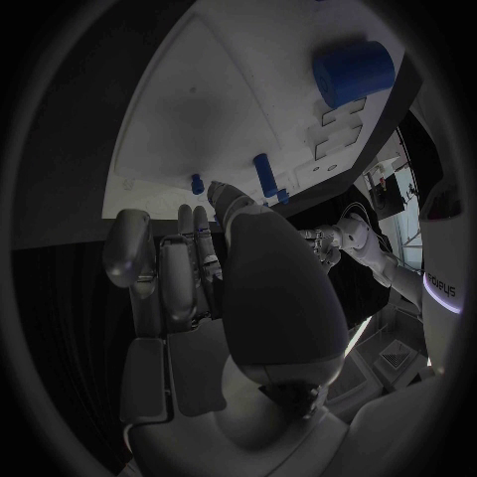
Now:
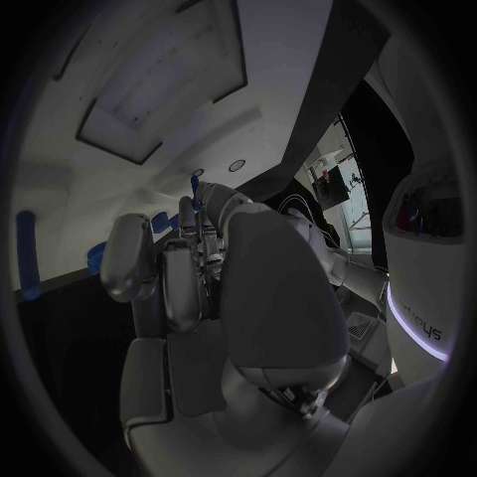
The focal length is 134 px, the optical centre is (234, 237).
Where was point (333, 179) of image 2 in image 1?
[389, 187]
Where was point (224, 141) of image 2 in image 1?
[333, 155]
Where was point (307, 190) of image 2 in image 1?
[365, 197]
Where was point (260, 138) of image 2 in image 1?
[346, 155]
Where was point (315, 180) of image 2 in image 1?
[372, 187]
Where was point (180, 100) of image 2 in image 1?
[337, 144]
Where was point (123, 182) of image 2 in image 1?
[287, 163]
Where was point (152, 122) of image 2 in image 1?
[328, 148]
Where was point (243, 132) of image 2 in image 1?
[341, 152]
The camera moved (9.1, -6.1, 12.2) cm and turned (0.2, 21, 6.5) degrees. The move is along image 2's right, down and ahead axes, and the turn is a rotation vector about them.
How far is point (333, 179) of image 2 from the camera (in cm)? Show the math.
Same point in image 1: (389, 187)
Lens distortion: too large to triangulate
Depth by eye: about 126.1 cm
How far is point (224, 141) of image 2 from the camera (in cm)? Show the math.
Same point in image 1: (333, 155)
Lens distortion: too large to triangulate
Depth by eye: about 10.2 cm
